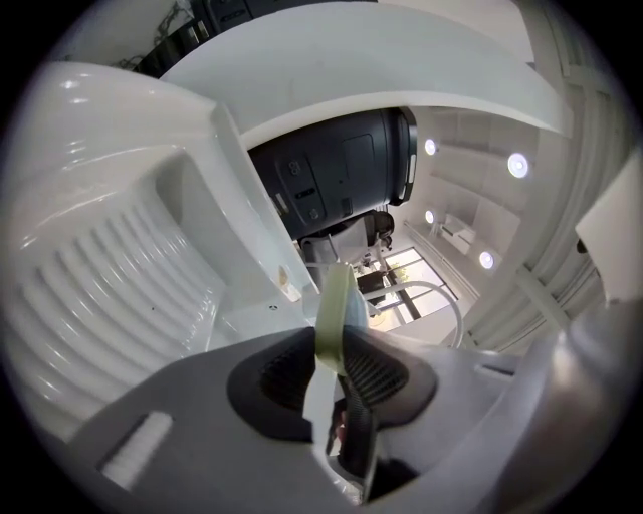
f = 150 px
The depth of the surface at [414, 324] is one hundred sixty-four inches.
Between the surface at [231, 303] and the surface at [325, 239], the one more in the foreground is the surface at [231, 303].
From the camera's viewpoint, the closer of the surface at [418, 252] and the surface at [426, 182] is the surface at [426, 182].
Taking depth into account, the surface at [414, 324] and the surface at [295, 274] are two hundred eight inches apart.
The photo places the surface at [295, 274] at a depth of thirteen inches.
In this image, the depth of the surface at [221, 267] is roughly eight inches.
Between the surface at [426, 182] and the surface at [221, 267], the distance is two hundred seventy-three inches.
